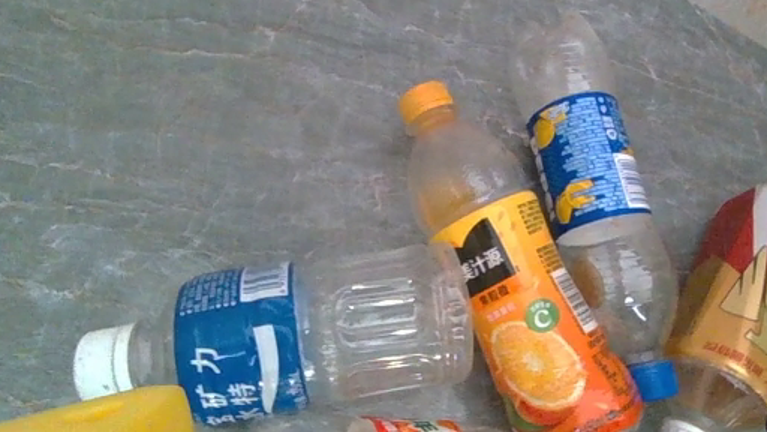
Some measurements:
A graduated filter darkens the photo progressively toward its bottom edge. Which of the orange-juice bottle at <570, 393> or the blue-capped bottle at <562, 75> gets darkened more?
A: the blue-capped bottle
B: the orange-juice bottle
B
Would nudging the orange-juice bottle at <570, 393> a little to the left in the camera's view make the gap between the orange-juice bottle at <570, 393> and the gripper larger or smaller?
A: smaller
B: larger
A
